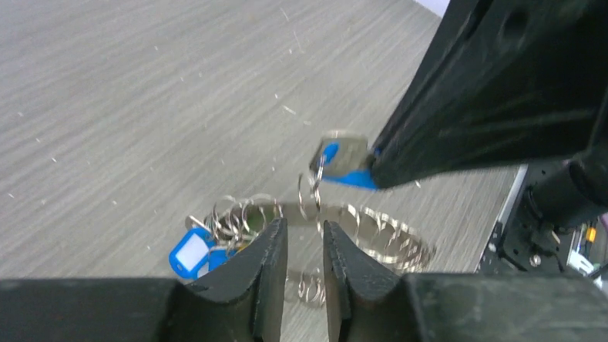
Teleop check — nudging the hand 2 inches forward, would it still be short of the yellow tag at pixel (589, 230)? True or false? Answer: True
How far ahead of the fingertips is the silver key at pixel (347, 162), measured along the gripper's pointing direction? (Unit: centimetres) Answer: 1.6 centimetres along the approach axis.
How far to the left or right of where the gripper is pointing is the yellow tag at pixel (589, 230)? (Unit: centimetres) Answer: 34.5 centimetres to the right to line up with the yellow tag at pixel (589, 230).
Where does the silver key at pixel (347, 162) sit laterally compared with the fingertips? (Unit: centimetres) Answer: For the silver key at pixel (347, 162): 1.8 centimetres to the right.
